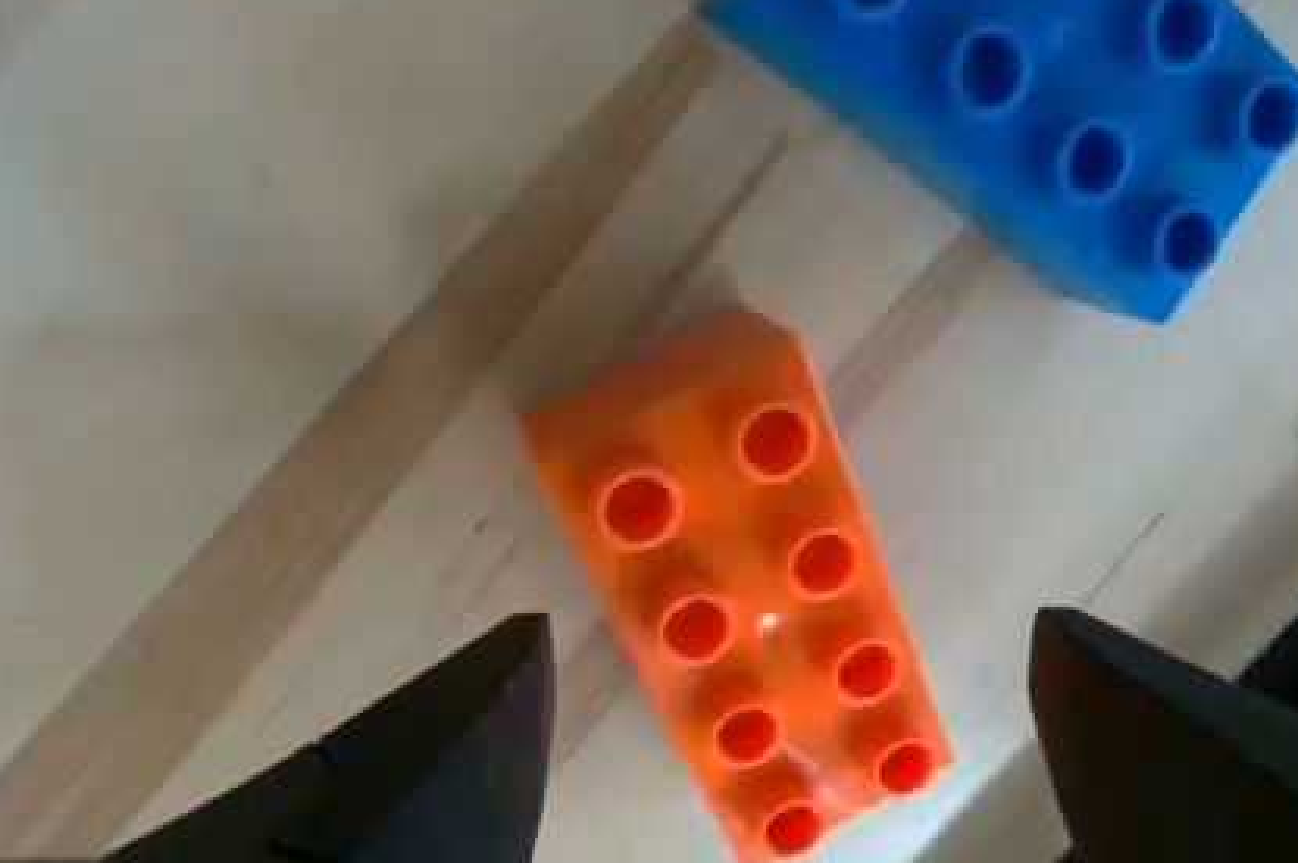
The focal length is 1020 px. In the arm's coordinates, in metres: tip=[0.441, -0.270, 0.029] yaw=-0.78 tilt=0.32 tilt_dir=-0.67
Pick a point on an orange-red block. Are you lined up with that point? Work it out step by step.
Orange-red block: at (692, 470)
Going straight down, the gripper lands at: (767, 602)
Offset right in the picture ≈ -0.009 m
Offset up in the picture ≈ 0.016 m
Picture right, in the arm's axes = (cos(yaw), sin(yaw)) = (cos(-0.78), sin(-0.78)) = (0.711, -0.703)
Picture up, in the arm's axes = (-sin(yaw), cos(yaw)) = (0.703, 0.711)
Move = offset right * picture right + offset up * picture up = -0.009 * (0.711, -0.703) + 0.016 * (0.703, 0.711) = (0.005, 0.018) m
Target = tip + move = (0.441, -0.270) + (0.005, 0.018) = (0.446, -0.252) m
Distance to move = sqrt(0.005^2 + 0.018^2) = 0.019 m
Lined up (within 0.02 m)? 0.019 < 0.02, so yes
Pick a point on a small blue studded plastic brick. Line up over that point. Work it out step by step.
Small blue studded plastic brick: at (1033, 51)
Going straight down, the gripper lands at: (767, 602)
Offset right in the picture ≈ 0.029 m
Offset up in the picture ≈ 0.061 m
Picture right, in the arm's axes = (cos(yaw), sin(yaw)) = (cos(-0.78), sin(-0.78)) = (0.711, -0.703)
Picture up, in the arm's axes = (-sin(yaw), cos(yaw)) = (0.703, 0.711)
Move = offset right * picture right + offset up * picture up = 0.029 * (0.711, -0.703) + 0.061 * (0.703, 0.711) = (0.064, 0.023) m
Target = tip + move = (0.441, -0.270) + (0.064, 0.023) = (0.505, -0.247) m
Distance to move = sqrt(0.064^2 + 0.023^2) = 0.068 m
Lined up already (within 0.02 m)? 0.068 >= 0.02, so no
